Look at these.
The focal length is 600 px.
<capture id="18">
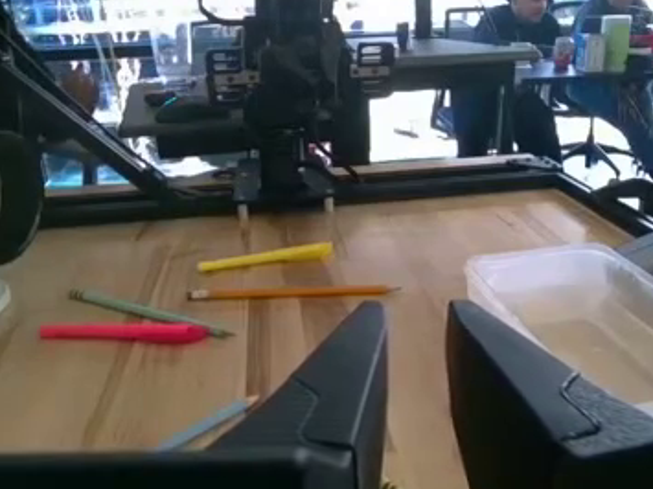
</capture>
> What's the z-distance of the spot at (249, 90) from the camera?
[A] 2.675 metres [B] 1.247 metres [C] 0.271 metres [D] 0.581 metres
D
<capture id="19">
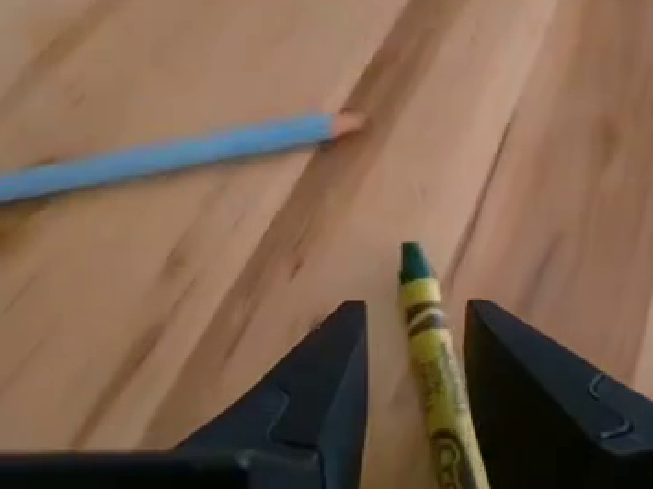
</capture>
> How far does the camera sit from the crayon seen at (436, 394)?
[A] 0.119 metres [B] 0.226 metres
A
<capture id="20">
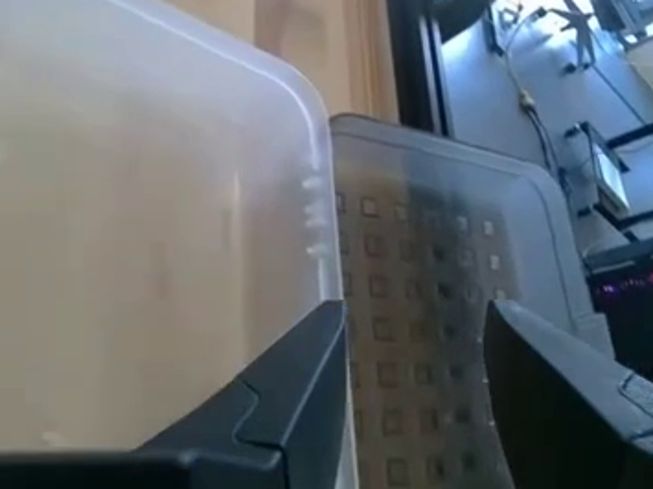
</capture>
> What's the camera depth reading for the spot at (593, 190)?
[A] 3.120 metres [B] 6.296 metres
A
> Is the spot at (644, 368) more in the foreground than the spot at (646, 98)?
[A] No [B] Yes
B
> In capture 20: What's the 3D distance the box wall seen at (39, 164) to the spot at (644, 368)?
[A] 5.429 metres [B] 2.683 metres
B
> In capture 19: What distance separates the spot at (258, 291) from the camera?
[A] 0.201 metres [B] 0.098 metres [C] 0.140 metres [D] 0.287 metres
C
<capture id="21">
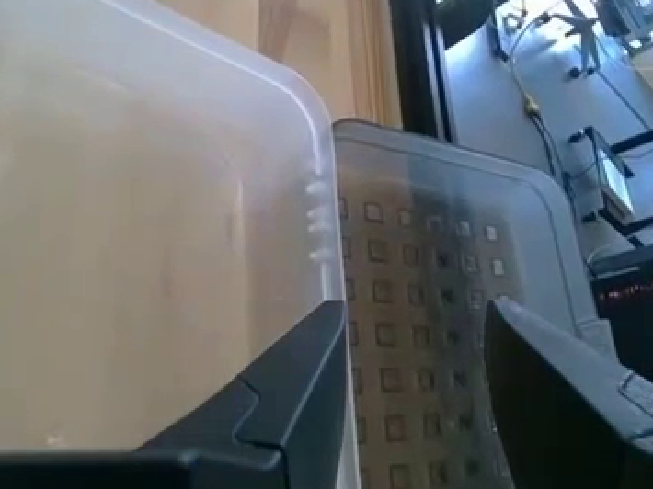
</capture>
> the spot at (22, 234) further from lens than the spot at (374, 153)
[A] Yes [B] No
B
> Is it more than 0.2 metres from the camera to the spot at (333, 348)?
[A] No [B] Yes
A
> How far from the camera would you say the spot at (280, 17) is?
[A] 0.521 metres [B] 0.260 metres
B
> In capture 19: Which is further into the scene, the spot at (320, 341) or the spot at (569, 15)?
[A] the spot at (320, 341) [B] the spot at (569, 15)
B
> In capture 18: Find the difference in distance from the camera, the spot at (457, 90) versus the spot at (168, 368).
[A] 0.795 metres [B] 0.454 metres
A
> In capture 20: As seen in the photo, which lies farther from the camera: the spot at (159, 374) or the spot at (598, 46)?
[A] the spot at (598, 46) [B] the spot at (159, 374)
A
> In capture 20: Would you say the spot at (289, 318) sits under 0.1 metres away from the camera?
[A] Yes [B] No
B
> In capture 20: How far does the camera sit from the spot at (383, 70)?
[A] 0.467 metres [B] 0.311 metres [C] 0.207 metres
B
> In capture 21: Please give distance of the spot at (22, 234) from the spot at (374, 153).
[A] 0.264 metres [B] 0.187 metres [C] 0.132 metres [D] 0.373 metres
C
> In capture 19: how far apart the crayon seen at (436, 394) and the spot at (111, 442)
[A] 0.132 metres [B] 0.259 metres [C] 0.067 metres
C
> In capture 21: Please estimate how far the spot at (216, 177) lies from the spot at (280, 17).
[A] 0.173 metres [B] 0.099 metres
B
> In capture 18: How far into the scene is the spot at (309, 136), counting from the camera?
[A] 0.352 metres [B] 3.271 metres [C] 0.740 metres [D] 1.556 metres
C
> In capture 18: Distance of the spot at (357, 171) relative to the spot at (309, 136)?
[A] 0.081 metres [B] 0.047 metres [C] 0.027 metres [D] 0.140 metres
D
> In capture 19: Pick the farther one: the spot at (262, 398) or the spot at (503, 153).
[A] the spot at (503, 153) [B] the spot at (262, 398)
A
